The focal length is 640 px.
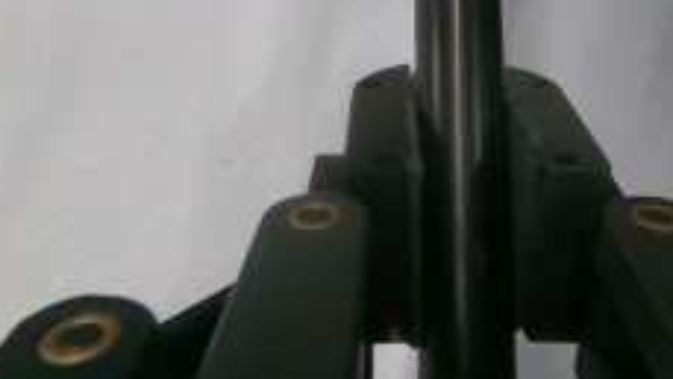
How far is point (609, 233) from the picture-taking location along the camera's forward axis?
75 mm

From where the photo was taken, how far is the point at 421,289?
98 mm

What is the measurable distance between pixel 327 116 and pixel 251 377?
10.5 centimetres

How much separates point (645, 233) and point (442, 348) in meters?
0.035

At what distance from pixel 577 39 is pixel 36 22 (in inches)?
5.46

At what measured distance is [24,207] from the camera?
0.526 feet

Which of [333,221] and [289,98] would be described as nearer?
[333,221]

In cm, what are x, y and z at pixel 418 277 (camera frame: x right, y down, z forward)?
(1.2, 1.2, 9.0)

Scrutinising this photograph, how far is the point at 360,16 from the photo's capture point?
0.538 feet

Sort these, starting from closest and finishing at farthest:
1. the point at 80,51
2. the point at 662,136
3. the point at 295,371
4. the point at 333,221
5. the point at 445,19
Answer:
the point at 295,371 → the point at 333,221 → the point at 445,19 → the point at 662,136 → the point at 80,51

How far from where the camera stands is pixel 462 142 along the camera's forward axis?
0.101 m

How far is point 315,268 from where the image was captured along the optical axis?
0.072 m

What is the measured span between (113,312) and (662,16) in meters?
0.148

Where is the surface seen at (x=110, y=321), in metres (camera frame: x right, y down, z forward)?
(-0.023, 0.014, 0.069)

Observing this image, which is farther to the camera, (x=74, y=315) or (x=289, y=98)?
(x=289, y=98)

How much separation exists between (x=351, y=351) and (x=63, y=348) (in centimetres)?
2.8

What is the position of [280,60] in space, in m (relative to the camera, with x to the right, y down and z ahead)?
(-0.013, -0.033, 0.163)

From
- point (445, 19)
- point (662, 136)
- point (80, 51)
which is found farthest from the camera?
point (80, 51)

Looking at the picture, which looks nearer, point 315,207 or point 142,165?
point 315,207

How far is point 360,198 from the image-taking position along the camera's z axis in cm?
8.9

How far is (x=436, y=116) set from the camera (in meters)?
0.104

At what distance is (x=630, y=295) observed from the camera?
68mm

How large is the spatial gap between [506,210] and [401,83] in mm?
35
